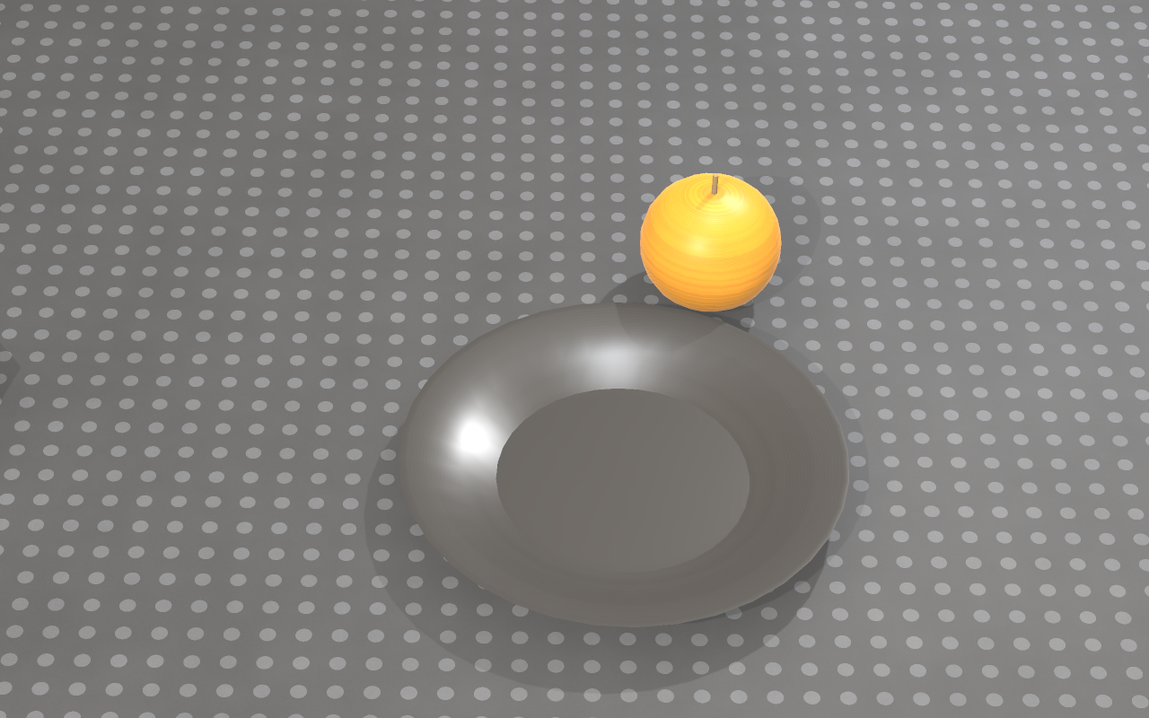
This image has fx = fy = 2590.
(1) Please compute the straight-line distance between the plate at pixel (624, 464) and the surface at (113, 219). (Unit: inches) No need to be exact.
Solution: 11 in.
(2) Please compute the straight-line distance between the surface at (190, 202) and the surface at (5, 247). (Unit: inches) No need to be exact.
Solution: 3 in.
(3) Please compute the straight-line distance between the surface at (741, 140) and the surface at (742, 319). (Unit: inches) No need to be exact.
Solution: 5 in.
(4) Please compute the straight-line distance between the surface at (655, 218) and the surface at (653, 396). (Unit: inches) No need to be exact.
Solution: 3 in.
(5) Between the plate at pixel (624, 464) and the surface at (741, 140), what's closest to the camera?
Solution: The plate at pixel (624, 464).
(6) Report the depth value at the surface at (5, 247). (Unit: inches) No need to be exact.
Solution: 47 in.
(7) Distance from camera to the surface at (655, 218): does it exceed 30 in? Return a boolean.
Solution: True
